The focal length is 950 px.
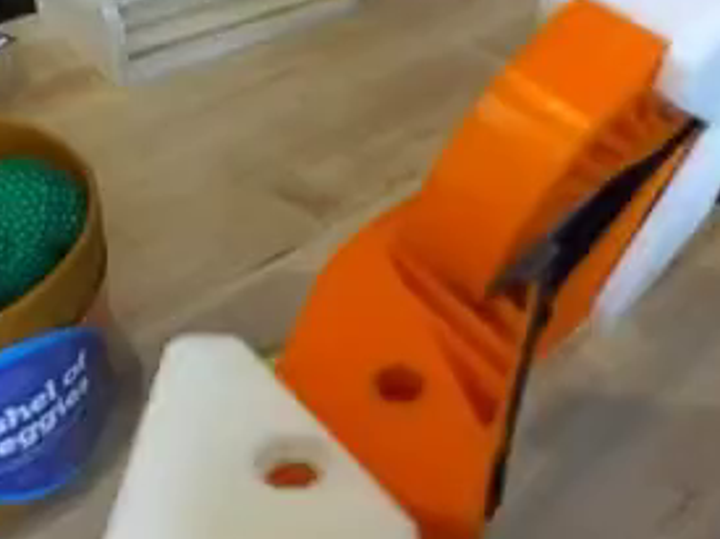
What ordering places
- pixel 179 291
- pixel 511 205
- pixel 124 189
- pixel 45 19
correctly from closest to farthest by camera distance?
pixel 511 205
pixel 179 291
pixel 124 189
pixel 45 19

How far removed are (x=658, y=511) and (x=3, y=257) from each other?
0.241 meters

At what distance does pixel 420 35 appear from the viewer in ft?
2.114

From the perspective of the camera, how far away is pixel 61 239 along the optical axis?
317 millimetres

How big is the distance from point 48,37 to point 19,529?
1.280 feet

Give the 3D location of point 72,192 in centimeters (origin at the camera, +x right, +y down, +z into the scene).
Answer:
(-9.6, -2.6, 32.5)

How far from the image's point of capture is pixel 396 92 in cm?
58.3

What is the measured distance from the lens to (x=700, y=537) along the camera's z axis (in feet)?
1.099

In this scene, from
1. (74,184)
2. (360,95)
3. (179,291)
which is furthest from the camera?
(360,95)

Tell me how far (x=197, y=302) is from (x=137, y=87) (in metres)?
0.207

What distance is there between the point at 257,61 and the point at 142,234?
0.610 ft

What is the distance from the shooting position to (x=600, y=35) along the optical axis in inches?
5.92

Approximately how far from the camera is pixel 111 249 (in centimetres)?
46.5

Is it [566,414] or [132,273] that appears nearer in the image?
[566,414]

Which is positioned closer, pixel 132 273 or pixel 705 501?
pixel 705 501

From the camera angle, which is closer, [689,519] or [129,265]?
[689,519]

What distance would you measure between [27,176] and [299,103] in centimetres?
27.2

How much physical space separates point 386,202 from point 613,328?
138mm

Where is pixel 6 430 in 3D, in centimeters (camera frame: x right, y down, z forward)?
(-10.8, 4.9, 30.2)

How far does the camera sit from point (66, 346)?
0.306 metres

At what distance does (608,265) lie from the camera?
0.210 meters

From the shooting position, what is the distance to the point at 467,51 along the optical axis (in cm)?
62.4

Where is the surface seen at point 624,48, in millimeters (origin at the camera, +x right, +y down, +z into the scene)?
(42, -35, 149)
